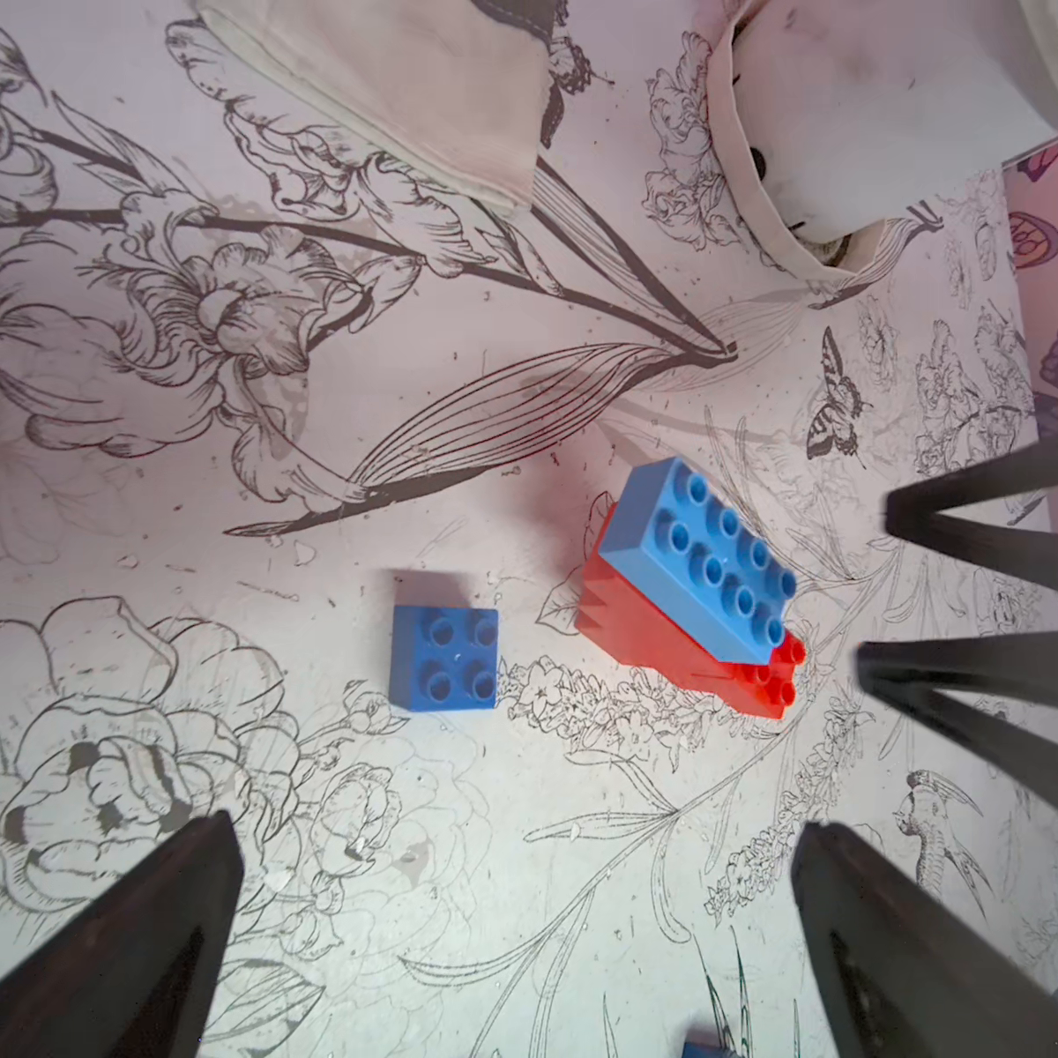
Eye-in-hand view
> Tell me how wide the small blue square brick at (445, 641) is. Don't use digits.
thirty-five millimetres
